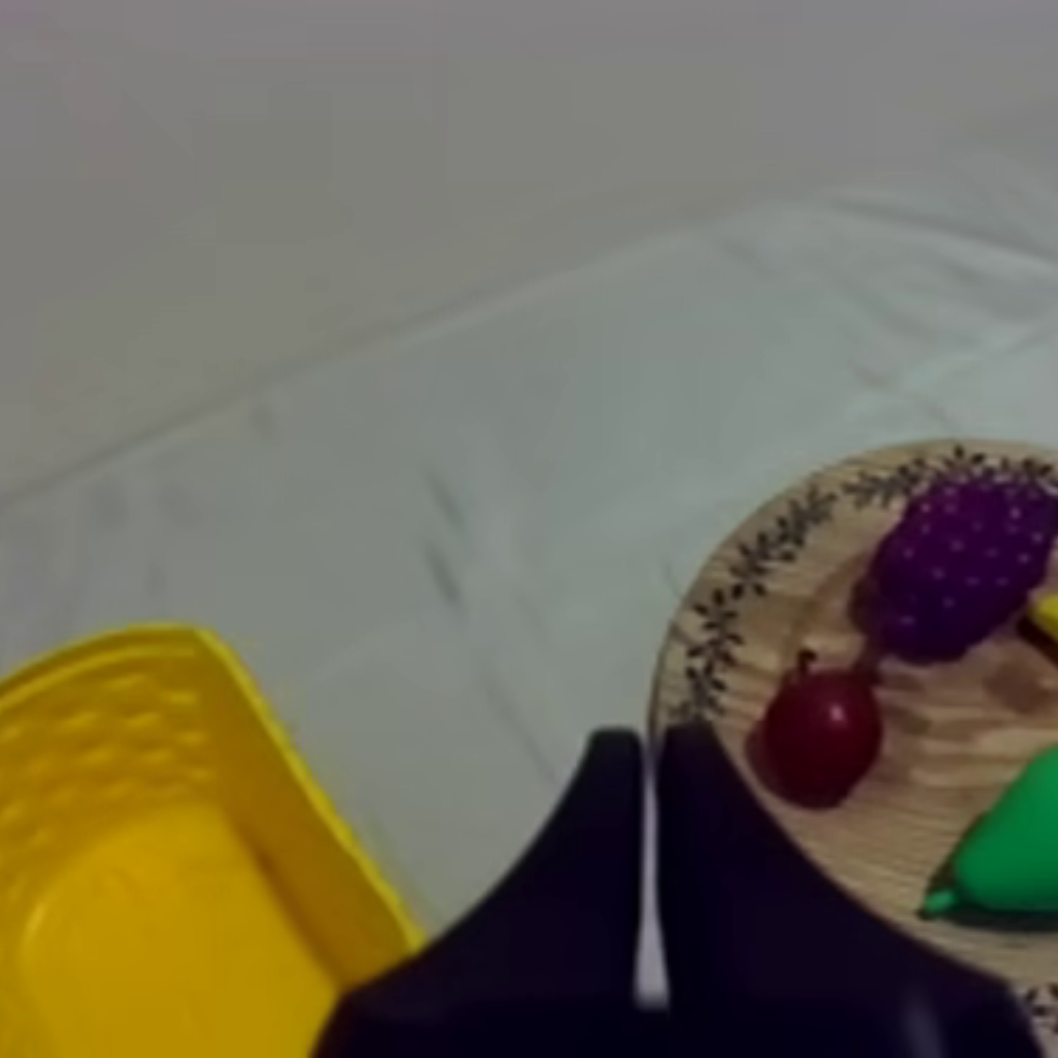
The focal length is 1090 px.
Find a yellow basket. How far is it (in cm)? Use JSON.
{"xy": [119, 899], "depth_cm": 43.2}
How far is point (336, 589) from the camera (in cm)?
54.2
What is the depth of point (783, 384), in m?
0.623
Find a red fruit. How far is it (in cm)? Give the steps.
Pixel: (823, 724)
Endpoints: (800, 799), (841, 670)
Size in the image = √((841 − 800)² + (799 − 670)²) = 135 px
True size ≈ 5.7 cm
Depth = focal length × true size / size in the image = 1090 × 5.7 / 135 = 46.0 cm
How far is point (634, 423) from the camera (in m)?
0.607
